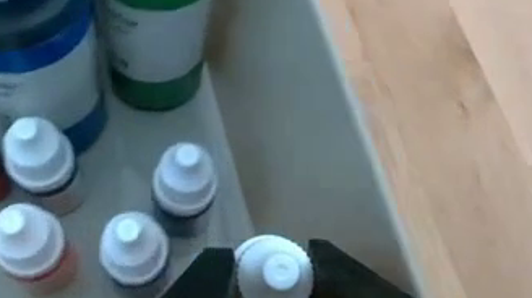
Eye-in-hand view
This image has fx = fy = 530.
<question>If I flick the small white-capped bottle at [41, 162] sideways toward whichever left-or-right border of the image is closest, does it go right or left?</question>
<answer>left</answer>
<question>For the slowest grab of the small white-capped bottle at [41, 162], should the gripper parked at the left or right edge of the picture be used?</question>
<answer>right</answer>
